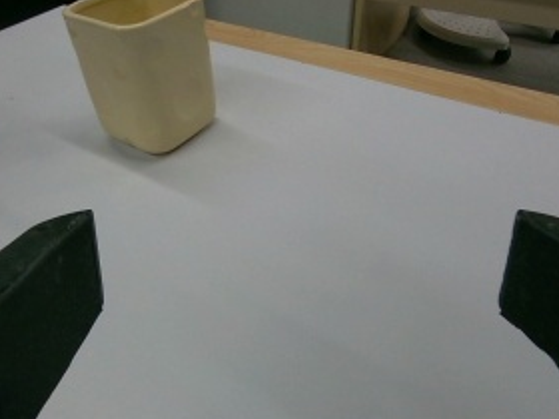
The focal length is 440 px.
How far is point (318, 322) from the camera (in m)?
0.237
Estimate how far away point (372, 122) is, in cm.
37.8
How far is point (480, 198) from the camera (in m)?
0.303
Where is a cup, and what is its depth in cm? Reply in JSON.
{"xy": [142, 66], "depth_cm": 29.6}
